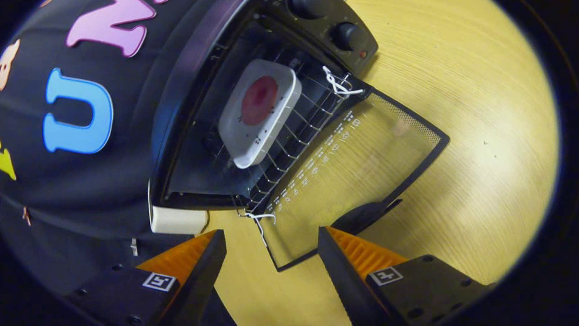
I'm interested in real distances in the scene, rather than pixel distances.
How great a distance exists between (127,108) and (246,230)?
0.565 metres

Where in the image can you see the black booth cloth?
(77,180)

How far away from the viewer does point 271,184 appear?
0.298 meters

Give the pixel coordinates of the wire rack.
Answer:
(303, 125)

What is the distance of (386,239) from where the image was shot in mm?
201

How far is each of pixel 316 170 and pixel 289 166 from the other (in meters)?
0.039

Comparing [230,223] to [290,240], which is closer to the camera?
[290,240]

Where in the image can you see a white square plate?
(260, 113)

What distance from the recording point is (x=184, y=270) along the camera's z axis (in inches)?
3.27

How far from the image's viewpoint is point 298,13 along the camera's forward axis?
11.9 centimetres

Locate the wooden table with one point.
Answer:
(473, 106)

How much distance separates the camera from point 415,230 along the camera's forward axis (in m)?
0.178

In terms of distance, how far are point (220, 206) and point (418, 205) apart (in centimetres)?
26.3

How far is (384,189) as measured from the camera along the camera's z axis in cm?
21.1

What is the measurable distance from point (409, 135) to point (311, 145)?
14.2 cm

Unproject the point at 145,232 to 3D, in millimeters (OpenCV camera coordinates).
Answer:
(-732, 436, 785)

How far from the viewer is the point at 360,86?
0.199 metres

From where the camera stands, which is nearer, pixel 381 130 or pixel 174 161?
pixel 174 161

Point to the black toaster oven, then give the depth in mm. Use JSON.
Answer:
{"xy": [193, 82], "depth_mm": 131}

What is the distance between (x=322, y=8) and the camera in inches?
4.56

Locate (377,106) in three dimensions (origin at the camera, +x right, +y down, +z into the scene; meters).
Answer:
(0.112, -0.079, 0.225)

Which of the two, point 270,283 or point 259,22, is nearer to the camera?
point 259,22
